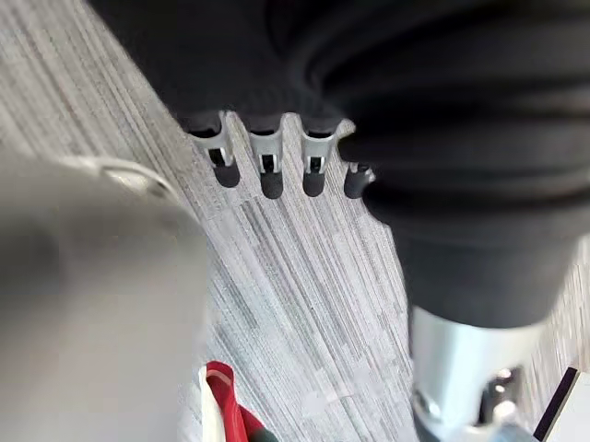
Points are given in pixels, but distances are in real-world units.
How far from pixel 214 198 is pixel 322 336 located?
40.1cm

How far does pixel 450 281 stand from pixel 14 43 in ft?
2.23

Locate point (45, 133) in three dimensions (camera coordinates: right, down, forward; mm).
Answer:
(-413, -155, 444)

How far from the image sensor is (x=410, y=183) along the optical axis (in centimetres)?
6.4

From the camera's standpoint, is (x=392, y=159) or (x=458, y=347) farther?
(x=458, y=347)

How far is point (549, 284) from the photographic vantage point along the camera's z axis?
0.07m

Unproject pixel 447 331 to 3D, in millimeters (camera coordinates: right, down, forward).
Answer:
(43, 30, 82)

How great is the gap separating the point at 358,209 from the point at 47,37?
2.207 ft

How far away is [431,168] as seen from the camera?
58 mm

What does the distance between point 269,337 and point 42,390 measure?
0.49 metres

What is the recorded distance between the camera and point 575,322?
110.5cm

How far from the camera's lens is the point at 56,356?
0.503 ft

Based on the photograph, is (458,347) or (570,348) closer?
(458,347)

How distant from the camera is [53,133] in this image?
0.45m

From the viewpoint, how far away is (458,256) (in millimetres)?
64

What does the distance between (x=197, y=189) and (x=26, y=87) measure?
0.973 ft

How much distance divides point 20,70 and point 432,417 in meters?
0.67

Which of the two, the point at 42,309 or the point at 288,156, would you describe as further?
the point at 288,156

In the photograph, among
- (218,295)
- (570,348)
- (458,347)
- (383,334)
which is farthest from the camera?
(570,348)

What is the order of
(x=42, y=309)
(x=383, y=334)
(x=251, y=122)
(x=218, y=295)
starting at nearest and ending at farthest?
(x=251, y=122)
(x=42, y=309)
(x=218, y=295)
(x=383, y=334)

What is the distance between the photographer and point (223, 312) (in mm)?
564

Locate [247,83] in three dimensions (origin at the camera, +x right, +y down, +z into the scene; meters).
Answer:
(-0.015, -0.040, 0.075)

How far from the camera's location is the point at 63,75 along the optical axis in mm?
453
